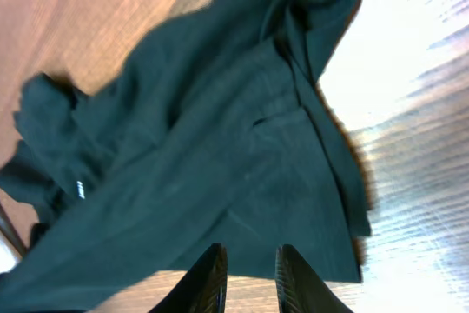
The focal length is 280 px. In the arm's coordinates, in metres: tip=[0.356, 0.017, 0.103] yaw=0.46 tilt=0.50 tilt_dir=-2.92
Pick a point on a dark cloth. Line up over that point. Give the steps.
Dark cloth: at (201, 155)
Spot straight below the gripper: (327, 164)
Error right in the picture ≈ -0.091 m
Error up in the picture ≈ -0.004 m
Picture right, in the arm's axes = (cos(yaw), sin(yaw)) = (cos(0.46), sin(0.46)) = (0.896, 0.444)
Picture up, in the arm's axes = (-sin(yaw), cos(yaw)) = (-0.444, 0.896)
Move = error right × picture right + error up × picture up = -0.091 × (0.896, 0.444) + (-0.004) × (-0.444, 0.896) = (-0.080, -0.044) m
New position = tip + move = (0.356, 0.017) + (-0.080, -0.044) = (0.276, -0.027) m
Distance to move = √((-0.080)² + (-0.044)²) = 0.091 m
Lined up to begin with (within 0.02 m)? 0.091 ≥ 0.02, so no
